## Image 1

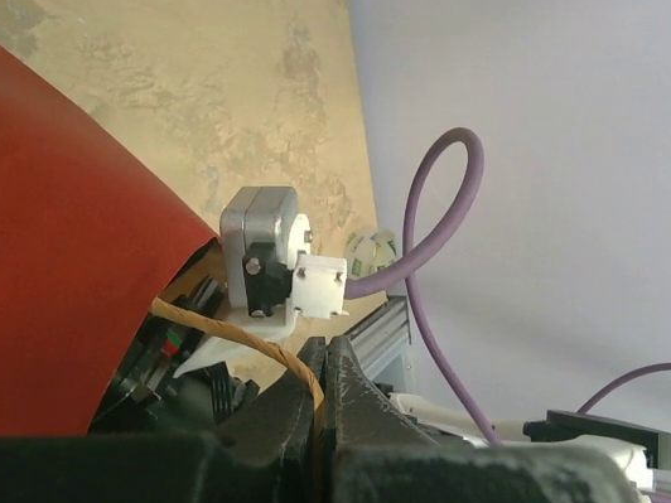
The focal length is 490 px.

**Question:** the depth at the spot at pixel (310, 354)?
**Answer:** ~12.6 centimeters

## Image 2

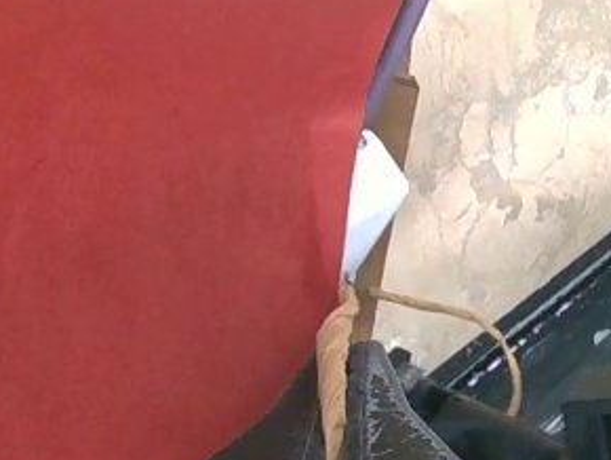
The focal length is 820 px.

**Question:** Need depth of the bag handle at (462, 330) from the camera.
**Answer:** ~52.0 centimeters

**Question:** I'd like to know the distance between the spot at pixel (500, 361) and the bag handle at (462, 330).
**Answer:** ~3.6 centimeters

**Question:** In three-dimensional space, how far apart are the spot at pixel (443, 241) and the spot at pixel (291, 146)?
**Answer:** ~36.1 centimeters

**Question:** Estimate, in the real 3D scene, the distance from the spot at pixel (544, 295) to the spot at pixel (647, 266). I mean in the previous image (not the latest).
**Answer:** ~15.4 centimeters

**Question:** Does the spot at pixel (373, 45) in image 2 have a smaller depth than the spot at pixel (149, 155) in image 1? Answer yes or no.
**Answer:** yes

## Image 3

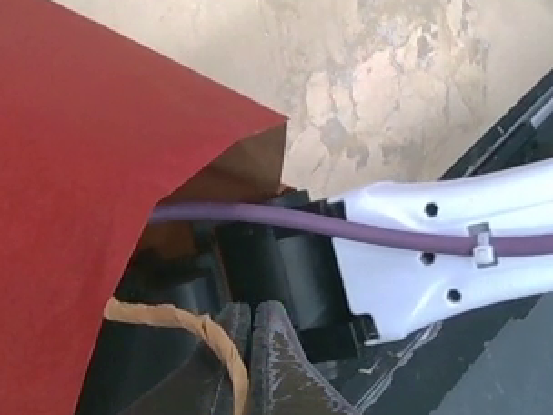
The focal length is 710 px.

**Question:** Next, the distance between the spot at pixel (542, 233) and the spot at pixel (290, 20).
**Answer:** ~33.4 centimeters

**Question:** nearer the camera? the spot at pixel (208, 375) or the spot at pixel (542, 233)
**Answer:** the spot at pixel (208, 375)

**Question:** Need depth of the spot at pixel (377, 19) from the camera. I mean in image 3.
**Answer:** ~58.0 centimeters

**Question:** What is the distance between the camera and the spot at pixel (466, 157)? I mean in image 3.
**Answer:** ~61.1 centimeters

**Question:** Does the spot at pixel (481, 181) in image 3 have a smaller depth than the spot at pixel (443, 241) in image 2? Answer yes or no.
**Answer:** yes

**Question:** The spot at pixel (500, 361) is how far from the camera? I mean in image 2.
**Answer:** ~52.9 centimeters

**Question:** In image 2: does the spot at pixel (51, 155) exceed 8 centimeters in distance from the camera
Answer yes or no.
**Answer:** yes

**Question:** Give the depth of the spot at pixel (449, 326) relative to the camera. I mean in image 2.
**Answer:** ~51.6 centimeters

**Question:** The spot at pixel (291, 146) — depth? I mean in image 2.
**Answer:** ~16.5 centimeters

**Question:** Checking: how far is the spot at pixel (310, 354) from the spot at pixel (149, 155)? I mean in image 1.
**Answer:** ~42.5 centimeters

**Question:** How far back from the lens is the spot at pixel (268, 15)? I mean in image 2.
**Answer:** ~17.4 centimeters

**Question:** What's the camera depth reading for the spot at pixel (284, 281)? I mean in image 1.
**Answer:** ~18.4 centimeters

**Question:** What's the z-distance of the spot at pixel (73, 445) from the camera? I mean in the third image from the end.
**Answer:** ~3.4 centimeters

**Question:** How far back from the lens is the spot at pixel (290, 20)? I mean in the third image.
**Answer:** ~53.8 centimeters

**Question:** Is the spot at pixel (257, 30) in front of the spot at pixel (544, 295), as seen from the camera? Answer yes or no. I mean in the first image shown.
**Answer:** yes

